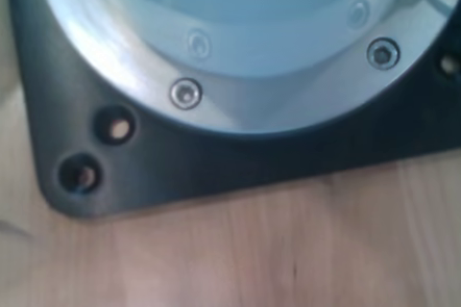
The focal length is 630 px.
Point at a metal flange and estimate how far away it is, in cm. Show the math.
Location: (256, 105)
Opposite edges: (78, 51), (423, 51)
Apparent span = 423 - 78 = 345 px
Physical span ≈ 8.9 cm
Distance from the camera = focal length · physical span / apparent span = 630 · 8.9 / 345 = 16.3 cm
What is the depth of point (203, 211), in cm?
18.6
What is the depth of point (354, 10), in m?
0.111
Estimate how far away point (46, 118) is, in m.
0.184
